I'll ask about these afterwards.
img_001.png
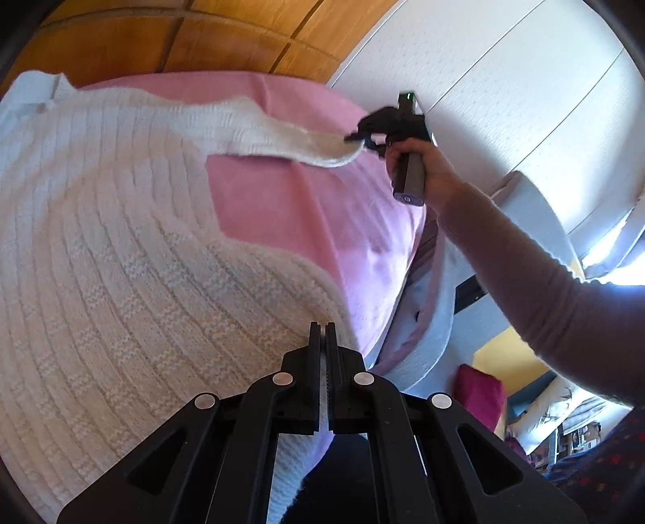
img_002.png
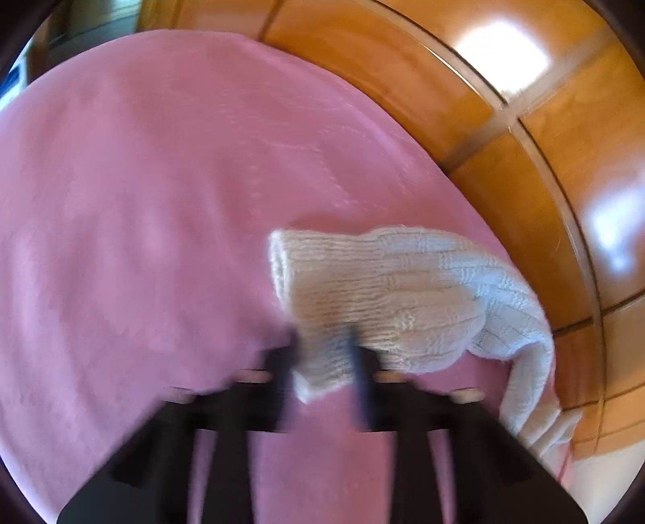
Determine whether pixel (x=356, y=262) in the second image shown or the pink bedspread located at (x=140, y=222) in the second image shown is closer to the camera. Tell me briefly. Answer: The pink bedspread located at (x=140, y=222) in the second image shown is in front.
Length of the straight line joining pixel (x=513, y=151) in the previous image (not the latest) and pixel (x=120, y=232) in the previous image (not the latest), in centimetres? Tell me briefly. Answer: About 108.4 cm.
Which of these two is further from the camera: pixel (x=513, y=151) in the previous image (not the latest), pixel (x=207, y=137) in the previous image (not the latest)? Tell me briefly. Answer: My answer is pixel (x=513, y=151) in the previous image (not the latest).
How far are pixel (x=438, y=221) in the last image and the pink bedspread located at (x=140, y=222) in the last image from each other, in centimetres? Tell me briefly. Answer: It comes to 23.6 cm.
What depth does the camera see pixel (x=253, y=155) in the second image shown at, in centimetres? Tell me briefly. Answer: About 14.7 cm from the camera.
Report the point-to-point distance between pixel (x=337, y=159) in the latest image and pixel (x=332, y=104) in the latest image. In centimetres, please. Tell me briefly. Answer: Just about 8.7 cm.
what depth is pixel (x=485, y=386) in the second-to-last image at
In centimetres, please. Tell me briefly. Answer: Approximately 64.9 cm.
